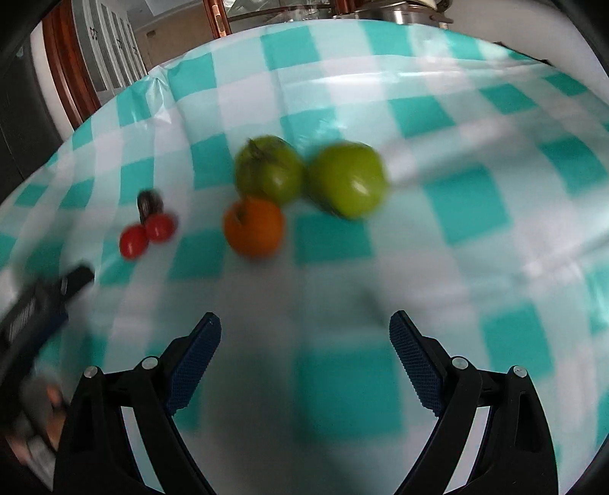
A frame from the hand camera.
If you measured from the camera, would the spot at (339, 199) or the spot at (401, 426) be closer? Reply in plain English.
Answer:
It looks like the spot at (401, 426) is nearer.
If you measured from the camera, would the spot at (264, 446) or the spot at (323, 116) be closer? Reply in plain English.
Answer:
It looks like the spot at (264, 446) is nearer.
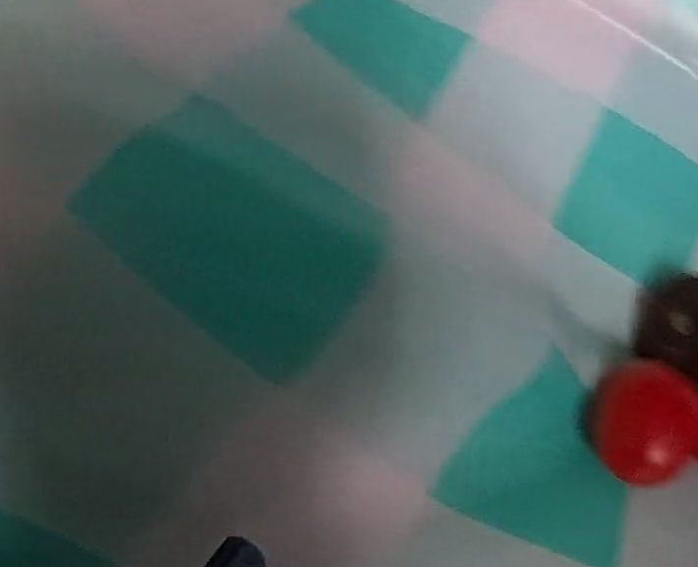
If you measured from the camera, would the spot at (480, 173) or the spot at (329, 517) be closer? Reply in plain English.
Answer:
It looks like the spot at (329, 517) is nearer.
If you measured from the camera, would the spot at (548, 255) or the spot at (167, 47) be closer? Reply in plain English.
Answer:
It looks like the spot at (167, 47) is nearer.
